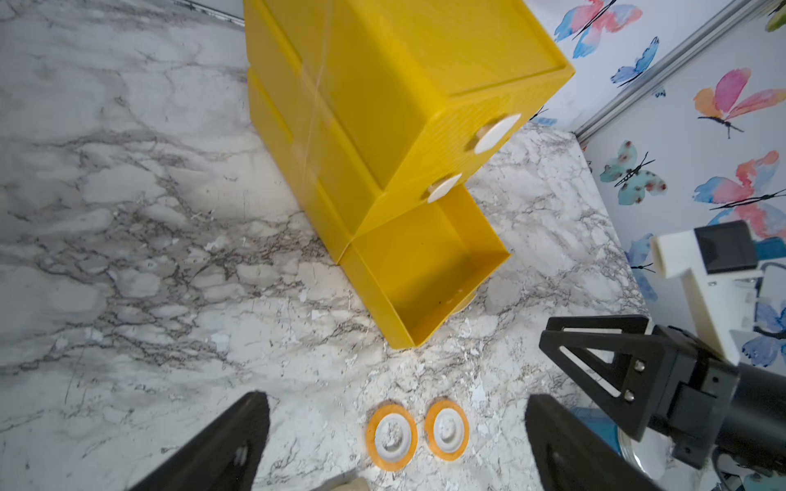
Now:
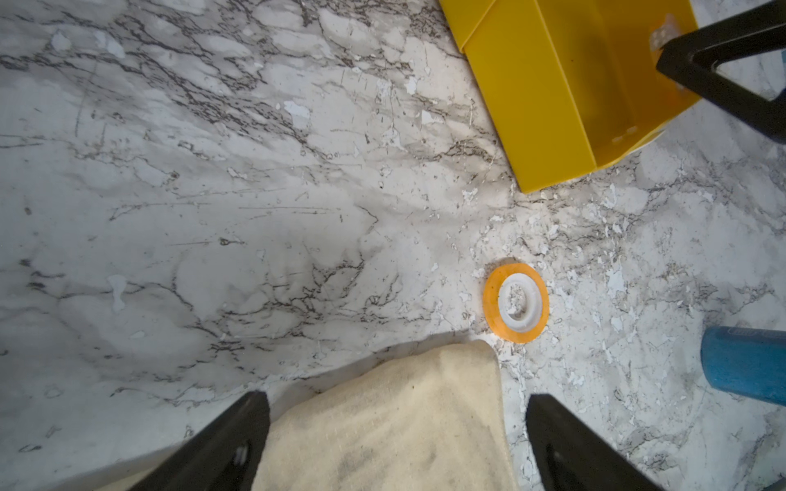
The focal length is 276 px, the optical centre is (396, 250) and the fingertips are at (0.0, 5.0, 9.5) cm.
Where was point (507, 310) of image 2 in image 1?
[386, 443]
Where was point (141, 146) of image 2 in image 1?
[108, 397]
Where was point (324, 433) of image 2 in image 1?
out of view
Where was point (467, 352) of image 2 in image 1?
out of view
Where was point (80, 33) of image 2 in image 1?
[74, 333]
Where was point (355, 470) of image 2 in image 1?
out of view
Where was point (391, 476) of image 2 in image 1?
out of view
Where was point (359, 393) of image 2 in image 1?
out of view
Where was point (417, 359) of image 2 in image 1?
out of view
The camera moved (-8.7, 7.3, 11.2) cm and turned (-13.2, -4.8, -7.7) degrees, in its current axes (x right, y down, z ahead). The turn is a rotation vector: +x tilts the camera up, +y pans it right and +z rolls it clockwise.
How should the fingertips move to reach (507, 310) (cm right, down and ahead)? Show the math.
Match in image 1: (386, 443)
Lens distortion: small
With the camera's turn undone = (386, 443) rotated by (13.2, 4.8, 7.7) degrees = (390, 359)
Disparity in x = 390 - 507 = -117 px
Pixels from centre = 390 - 396 = -6 px
Depth = (focal length × move right - pixels from centre × move ahead) / disparity = (276 × (-8.7) - (-6) × 11.2) / (-117) = (-2401.2 - (-67.2)) / (-117) = -2334 / (-117) = 19.9 cm
Right of the camera ≈ 8.0 cm
Down from the camera ≈ 4.0 cm
From the fingertips = (right, down, depth) - fingertips = (8.0, 4.0, 19.9) - (0.0, 5.0, 9.5) = (8.0, -1.0, 10.4) cm
Would the fingertips close on that exact spot? no
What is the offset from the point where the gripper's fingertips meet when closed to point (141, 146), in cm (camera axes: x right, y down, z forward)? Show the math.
Match in image 1: (108, 397)
Lens distortion: small, but non-square pixels can throw off triangulation
Depth ≈ 13.9 cm
Right of the camera ≈ -12.9 cm
Down from the camera ≈ -5.0 cm
From the fingertips = (right, down, depth) - fingertips = (-12.9, -5.0, 13.9) - (0.0, 5.0, 9.5) = (-12.9, -10.0, 4.4) cm
Would the fingertips close on that exact spot? no
